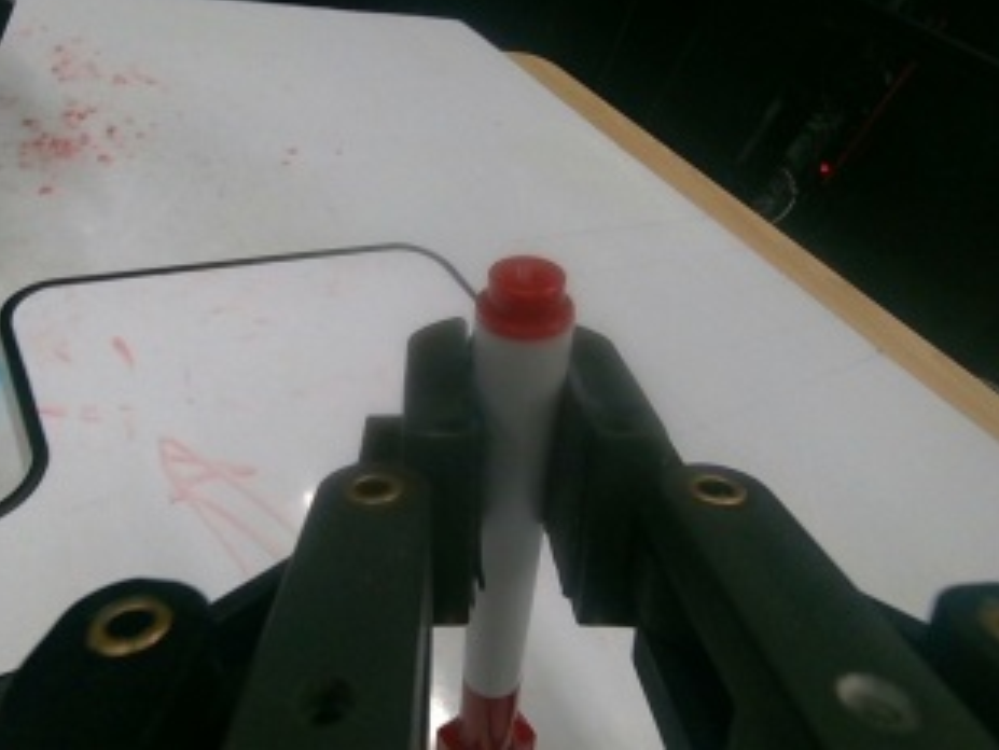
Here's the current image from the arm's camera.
**To tow the red scribble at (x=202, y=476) farther from the red cap at (x=525, y=308), which way should the robot drag it, right or left?**
left

**Which wording, farther from or closer to, turns 'the red cap at (x=525, y=308) is ___ the lens than the red scribble' into a correct statement?**
closer to

**Is the sign of range_to(the red scribble) minus range_to(the red cap at (x=525, y=308)) negative or positive?**
positive

**To close the gap between the red cap at (x=525, y=308) and the red scribble by moving only the red cap at (x=525, y=308), which way should the arm slide it in the image, left or right?**
left

**Treating the image as a 2D array with row 0 at the bottom, is the red scribble in a lower-numbered row than the red cap at (x=525, y=308)?**
yes

**Once the picture is rotated 180 degrees, which would have the smaller top-origin y pixel value, the red scribble or the red cap at (x=525, y=308)?**
the red scribble

